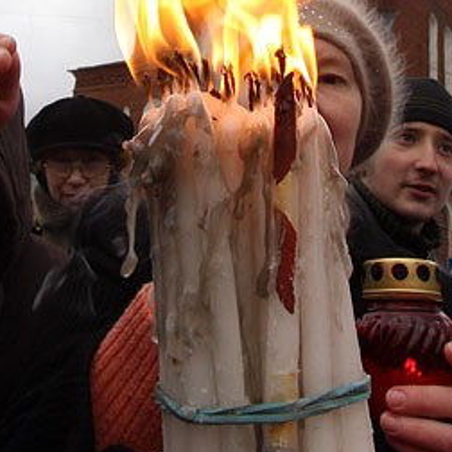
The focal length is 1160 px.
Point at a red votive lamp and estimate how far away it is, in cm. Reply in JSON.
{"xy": [404, 327], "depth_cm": 85.6}
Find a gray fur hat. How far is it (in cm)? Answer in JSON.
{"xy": [363, 56], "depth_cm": 145.1}
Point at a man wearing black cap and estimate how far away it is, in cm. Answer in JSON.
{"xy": [417, 232], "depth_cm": 169.5}
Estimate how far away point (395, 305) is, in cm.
86.8
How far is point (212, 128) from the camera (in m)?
0.75
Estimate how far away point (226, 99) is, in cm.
76.6
